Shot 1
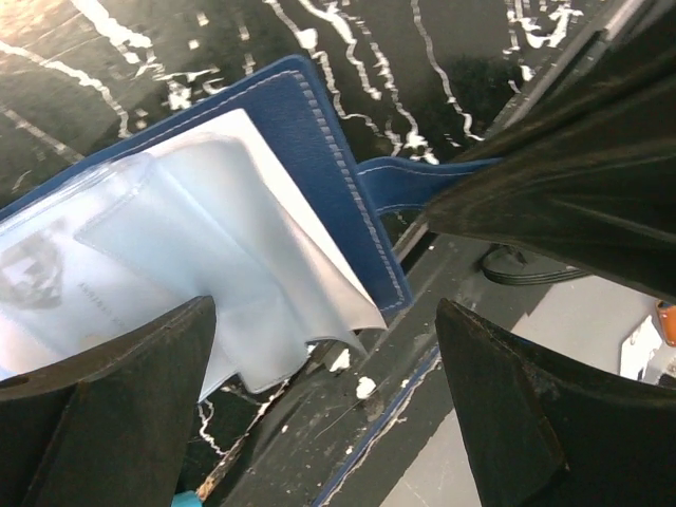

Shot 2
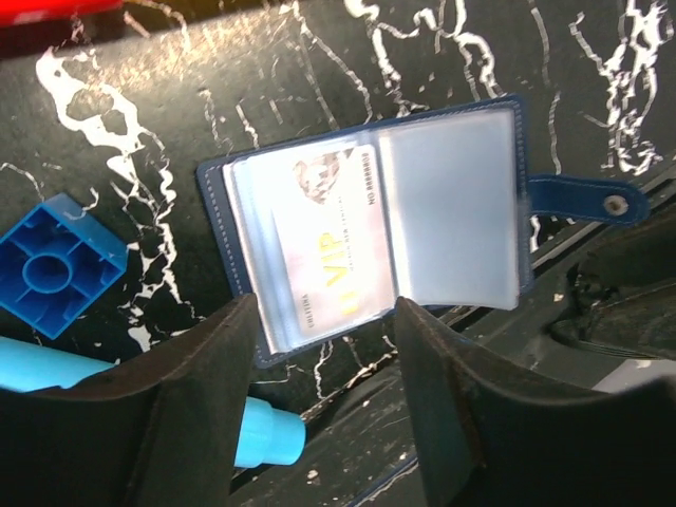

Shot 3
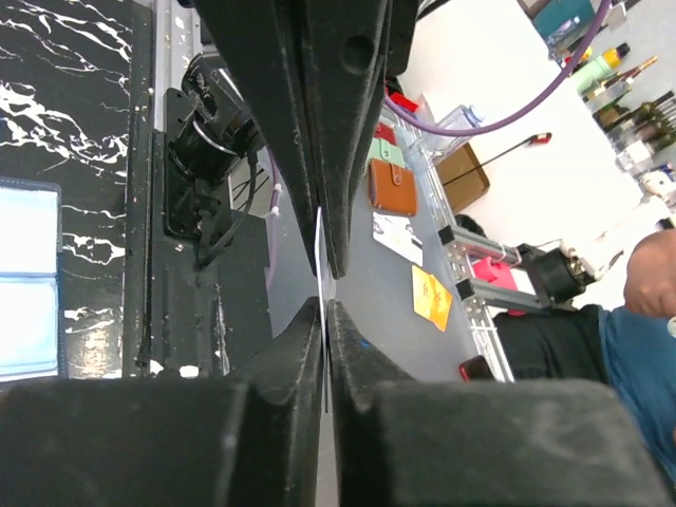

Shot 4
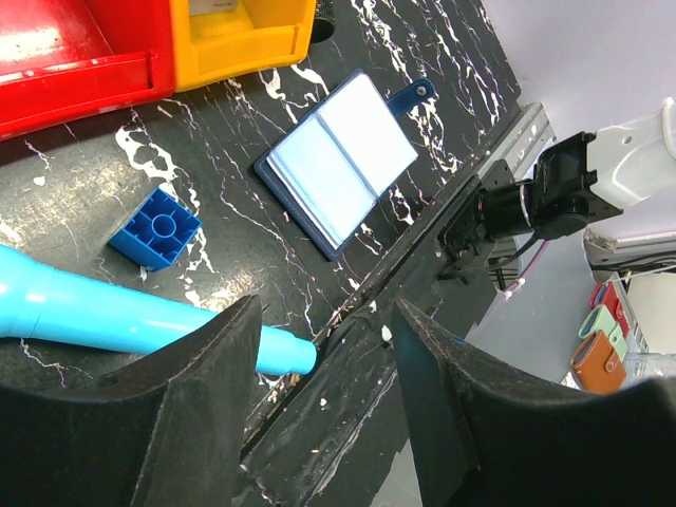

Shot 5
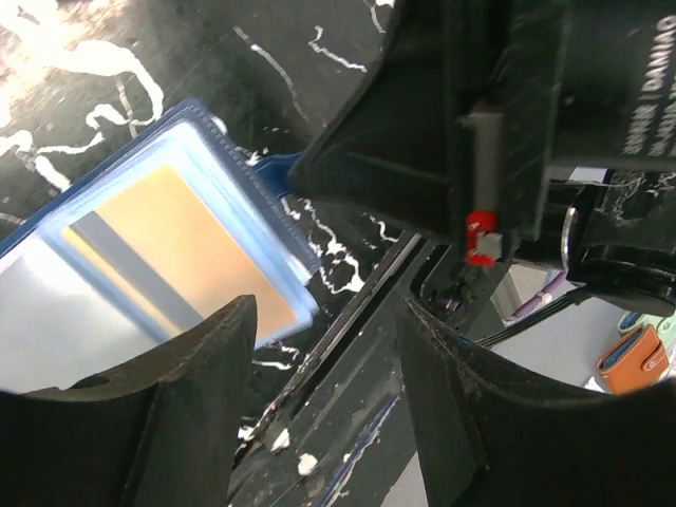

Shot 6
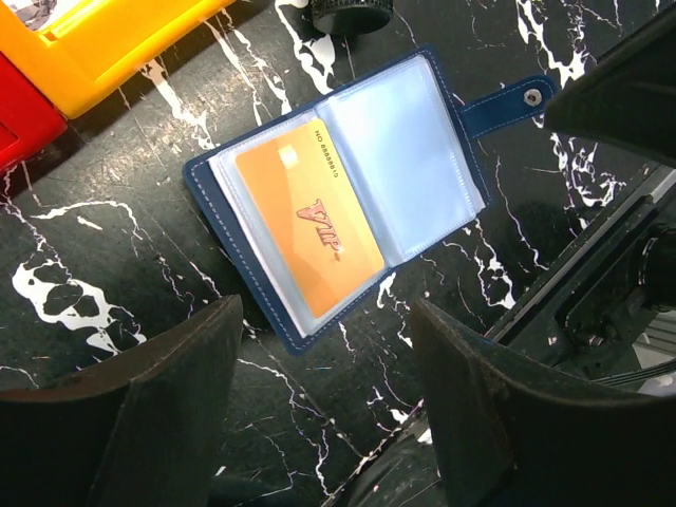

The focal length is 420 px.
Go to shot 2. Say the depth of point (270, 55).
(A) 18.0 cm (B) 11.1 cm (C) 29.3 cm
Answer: A
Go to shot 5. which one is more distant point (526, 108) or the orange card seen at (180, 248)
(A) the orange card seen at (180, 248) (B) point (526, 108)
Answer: A
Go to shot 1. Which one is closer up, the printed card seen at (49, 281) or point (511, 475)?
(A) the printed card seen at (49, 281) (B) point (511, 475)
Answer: B
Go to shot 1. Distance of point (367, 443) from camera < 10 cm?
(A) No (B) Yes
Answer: A
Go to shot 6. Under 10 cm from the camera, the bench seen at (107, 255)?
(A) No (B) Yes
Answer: A
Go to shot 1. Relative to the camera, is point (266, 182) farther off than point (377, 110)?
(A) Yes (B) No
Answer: B
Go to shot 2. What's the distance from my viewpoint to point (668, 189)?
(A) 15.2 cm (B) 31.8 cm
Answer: B
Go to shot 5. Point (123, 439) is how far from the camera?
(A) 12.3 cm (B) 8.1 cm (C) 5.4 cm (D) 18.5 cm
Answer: C
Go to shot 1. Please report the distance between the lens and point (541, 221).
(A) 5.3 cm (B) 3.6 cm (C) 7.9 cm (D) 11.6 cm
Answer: D
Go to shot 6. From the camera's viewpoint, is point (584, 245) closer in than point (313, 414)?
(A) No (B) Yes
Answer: A
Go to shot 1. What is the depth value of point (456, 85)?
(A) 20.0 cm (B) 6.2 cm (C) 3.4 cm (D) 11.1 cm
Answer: A
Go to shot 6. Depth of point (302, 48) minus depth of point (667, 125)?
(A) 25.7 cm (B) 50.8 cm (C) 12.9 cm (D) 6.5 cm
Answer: D
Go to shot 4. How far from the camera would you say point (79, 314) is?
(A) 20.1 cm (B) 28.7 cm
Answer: A
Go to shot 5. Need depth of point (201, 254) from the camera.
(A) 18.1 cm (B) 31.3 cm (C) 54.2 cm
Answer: A
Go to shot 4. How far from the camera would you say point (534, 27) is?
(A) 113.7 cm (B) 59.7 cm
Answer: B
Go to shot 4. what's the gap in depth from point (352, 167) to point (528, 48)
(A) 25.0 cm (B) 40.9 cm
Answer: A
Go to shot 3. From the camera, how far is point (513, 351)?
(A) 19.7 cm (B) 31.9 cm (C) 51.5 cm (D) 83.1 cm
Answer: D
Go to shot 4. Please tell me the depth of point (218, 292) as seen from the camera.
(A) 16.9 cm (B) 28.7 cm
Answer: B
